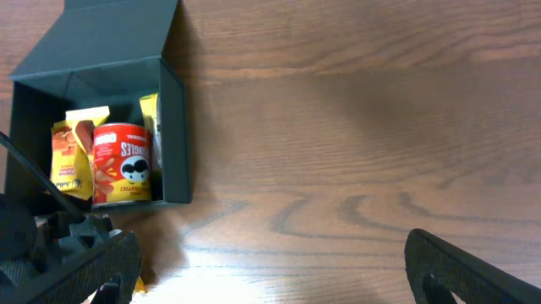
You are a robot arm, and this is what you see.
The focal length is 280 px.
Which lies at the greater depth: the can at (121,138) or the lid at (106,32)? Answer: lid
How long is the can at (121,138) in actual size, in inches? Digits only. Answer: 3.8
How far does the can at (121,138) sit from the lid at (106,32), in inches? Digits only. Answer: 6.6
